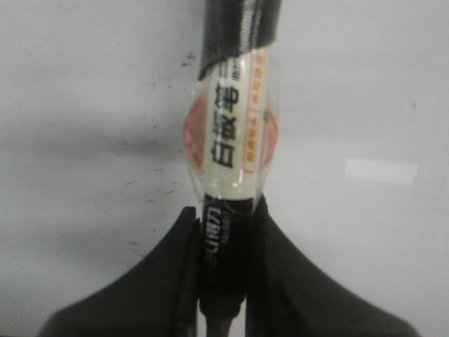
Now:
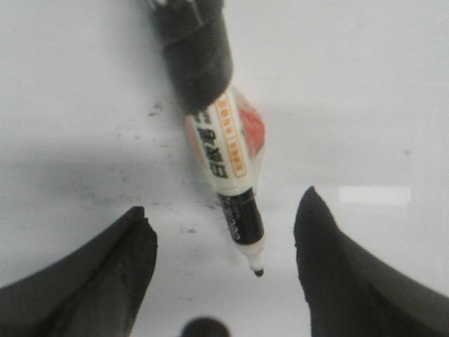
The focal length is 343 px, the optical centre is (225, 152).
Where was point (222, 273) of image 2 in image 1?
hidden
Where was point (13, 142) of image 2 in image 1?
[57, 89]
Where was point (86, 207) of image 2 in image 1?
[119, 152]
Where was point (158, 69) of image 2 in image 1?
[193, 20]
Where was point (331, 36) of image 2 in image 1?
out of view
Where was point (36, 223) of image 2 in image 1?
[72, 167]
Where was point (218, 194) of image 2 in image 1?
moved
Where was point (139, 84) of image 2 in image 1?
[175, 35]
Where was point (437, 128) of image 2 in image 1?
[443, 82]
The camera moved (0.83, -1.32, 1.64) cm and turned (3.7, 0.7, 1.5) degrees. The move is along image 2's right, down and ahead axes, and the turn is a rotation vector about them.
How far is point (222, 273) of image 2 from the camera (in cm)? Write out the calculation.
Match in image 1: hidden, so can't triangulate
Depth by eye ≈ 18.9 cm
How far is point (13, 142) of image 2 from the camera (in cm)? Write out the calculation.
Match in image 1: (57, 89)
Lens distortion: small
Corrected for the turn = (57, 89) rotated by (-3.7, -0.7, -1.5) degrees = (52, 116)
Parallax in x = 52 − 13 = 39 px
Pixels from centre = 52 − 225 = -173 px
Depth = (focal length × move right − pixels from centre × move ahead) / parallax = (343 × 0.83 − (-173) × 1.64) / 39 = (284.69 − (-283.72)) / 39 = 568.41 / 39 = 14.6 cm
